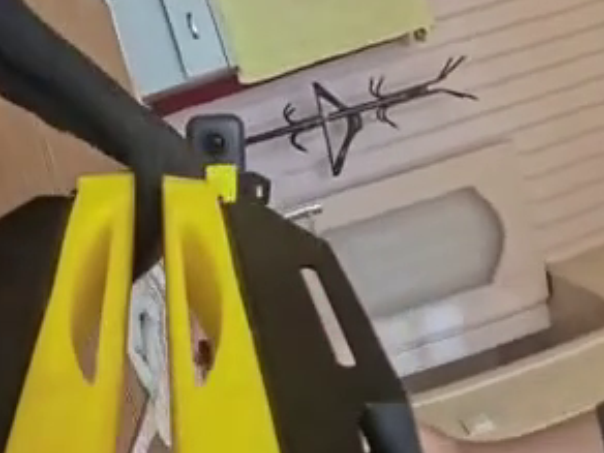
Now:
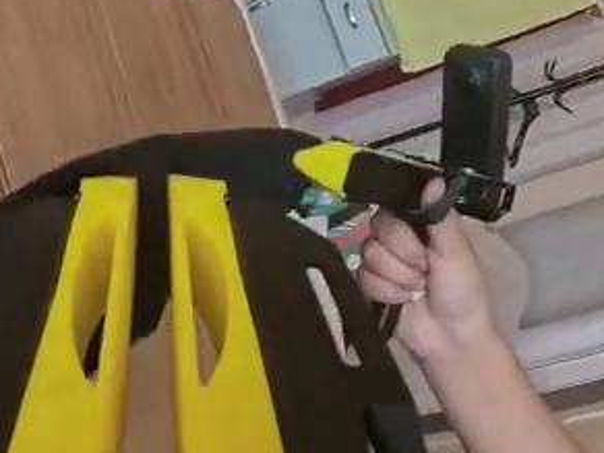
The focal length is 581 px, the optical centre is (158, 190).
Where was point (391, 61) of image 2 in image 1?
[230, 71]
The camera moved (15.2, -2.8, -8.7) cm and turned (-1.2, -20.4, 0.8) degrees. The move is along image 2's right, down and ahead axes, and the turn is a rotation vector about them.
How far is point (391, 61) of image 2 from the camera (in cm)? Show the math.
Match in image 1: (230, 71)
Lens distortion: too large to triangulate
Depth ≈ 221.9 cm
